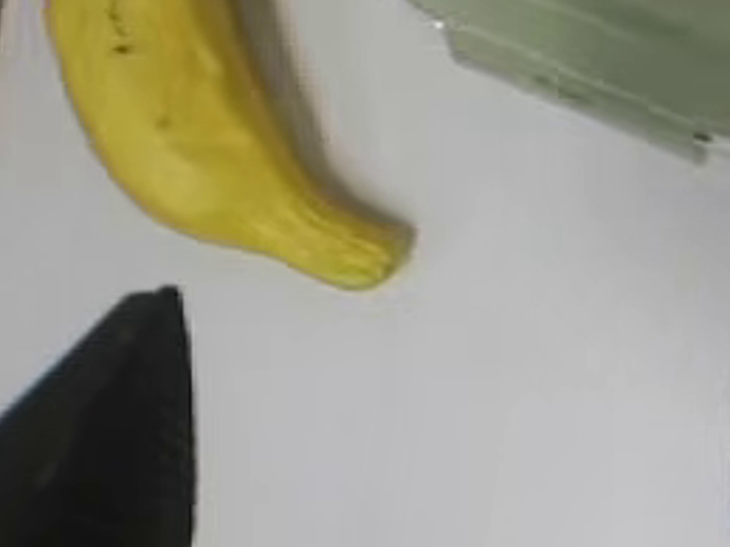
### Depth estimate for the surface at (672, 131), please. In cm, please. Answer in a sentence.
The camera is separated from the surface at (672, 131) by 21.7 centimeters.

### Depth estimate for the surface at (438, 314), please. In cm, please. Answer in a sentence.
The camera is separated from the surface at (438, 314) by 28.7 centimeters.

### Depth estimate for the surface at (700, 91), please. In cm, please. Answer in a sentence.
The camera is separated from the surface at (700, 91) by 20.8 centimeters.

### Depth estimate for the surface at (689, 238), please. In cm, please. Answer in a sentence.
The camera is separated from the surface at (689, 238) by 26.6 centimeters.

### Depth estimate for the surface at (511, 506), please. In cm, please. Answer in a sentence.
The camera is separated from the surface at (511, 506) by 28.1 centimeters.

